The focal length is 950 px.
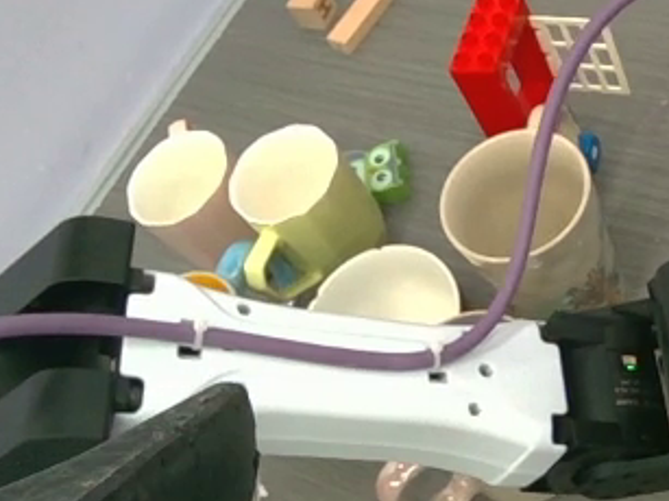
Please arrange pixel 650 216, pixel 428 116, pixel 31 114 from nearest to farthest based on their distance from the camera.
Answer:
pixel 650 216, pixel 428 116, pixel 31 114

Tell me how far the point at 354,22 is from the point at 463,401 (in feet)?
1.880

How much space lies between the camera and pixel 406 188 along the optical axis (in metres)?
0.764

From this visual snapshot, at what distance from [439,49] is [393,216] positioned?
0.174 m

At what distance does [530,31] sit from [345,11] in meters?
0.344

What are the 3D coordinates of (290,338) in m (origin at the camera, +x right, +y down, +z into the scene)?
(-0.015, 0.034, 0.373)

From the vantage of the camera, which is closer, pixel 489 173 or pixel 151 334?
pixel 151 334

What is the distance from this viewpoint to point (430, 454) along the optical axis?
393mm

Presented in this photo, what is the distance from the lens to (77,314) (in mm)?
357

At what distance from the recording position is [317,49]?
0.913 metres

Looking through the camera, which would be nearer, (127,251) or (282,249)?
(127,251)

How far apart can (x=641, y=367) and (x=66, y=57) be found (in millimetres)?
727

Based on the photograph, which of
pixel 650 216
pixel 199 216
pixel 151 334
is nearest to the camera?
pixel 151 334

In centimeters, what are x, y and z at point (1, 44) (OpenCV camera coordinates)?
(-28.6, -18.1, 93.0)

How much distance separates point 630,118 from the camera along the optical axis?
0.709 meters

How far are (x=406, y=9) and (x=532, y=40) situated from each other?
0.965 ft

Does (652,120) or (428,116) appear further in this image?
(428,116)

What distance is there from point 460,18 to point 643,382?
51.8 cm

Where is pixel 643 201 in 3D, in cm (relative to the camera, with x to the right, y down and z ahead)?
(22.6, -3.7, 66.5)

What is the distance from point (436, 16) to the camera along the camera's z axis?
2.839 feet

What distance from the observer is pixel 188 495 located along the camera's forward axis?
0.419ft

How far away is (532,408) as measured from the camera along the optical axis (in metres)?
0.387

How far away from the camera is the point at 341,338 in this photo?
38.0cm
